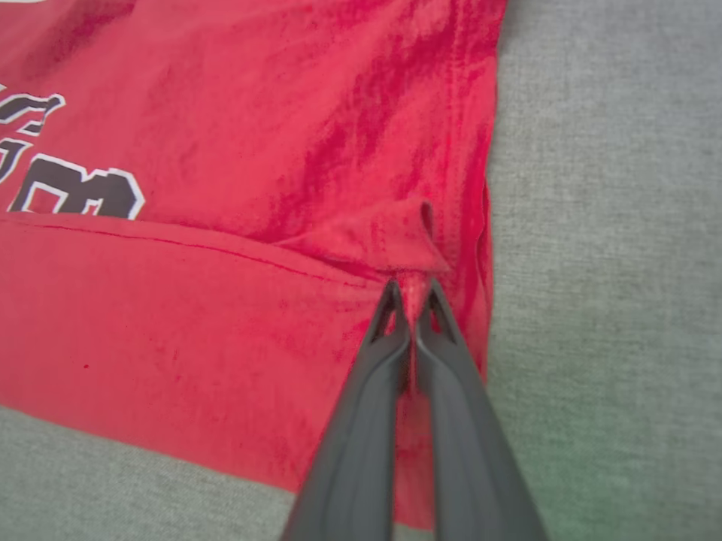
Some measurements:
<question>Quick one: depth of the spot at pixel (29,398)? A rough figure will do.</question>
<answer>16 centimeters</answer>
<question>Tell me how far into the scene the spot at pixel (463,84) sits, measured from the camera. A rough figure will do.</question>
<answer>13 centimeters</answer>
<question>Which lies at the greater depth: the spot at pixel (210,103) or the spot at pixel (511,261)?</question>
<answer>The spot at pixel (210,103)</answer>
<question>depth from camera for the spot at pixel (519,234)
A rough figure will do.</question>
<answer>12 centimeters</answer>
